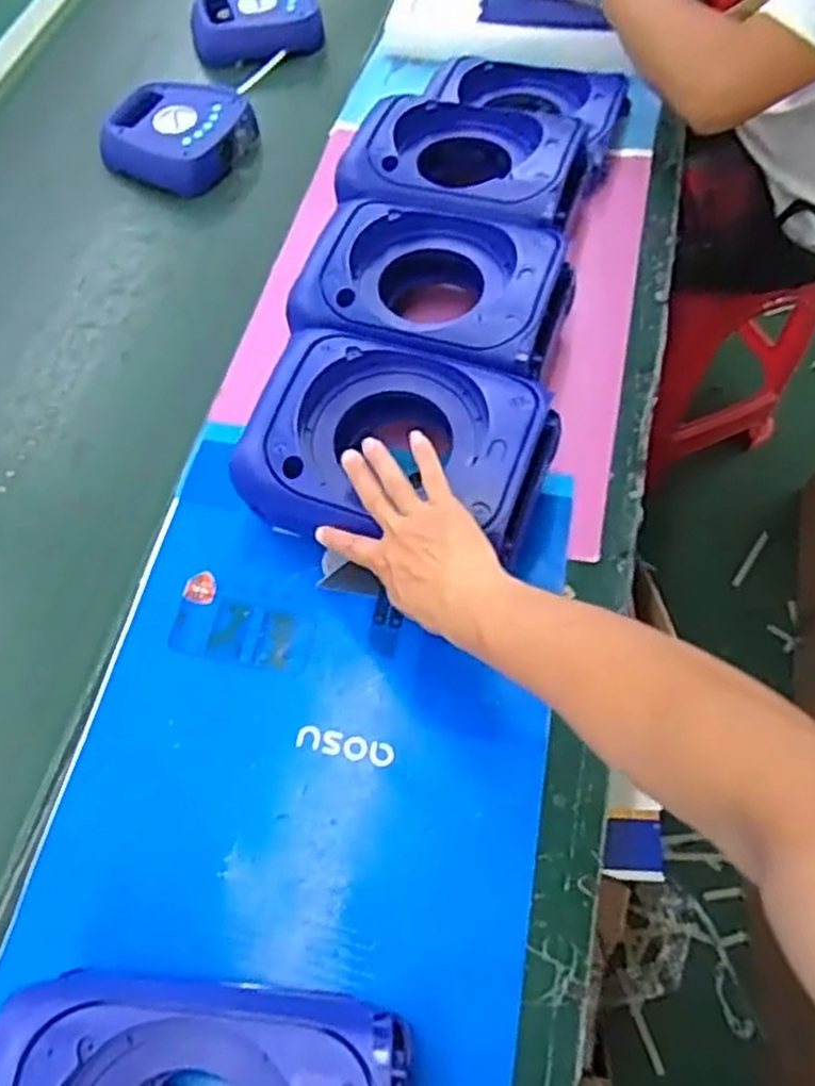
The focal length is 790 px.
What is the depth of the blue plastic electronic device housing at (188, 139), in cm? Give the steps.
Edge pixels: (99, 139), (258, 139)
Real size ~ 19.1 cm
Size in the image = 258 - 99 = 159 px
Depth = focal length * real size / size in the image = 790 * 19.1 / 159 = 94.9 cm
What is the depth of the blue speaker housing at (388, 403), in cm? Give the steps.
Edge pixels: (251, 413), (542, 479)
Real size ~ 24.2 cm
Size in the image = sqrt((542 - 251)**2 + (479 - 413)**2) = 298 px
Depth = focal length * real size / size in the image = 790 * 24.2 / 298 = 64.2 cm
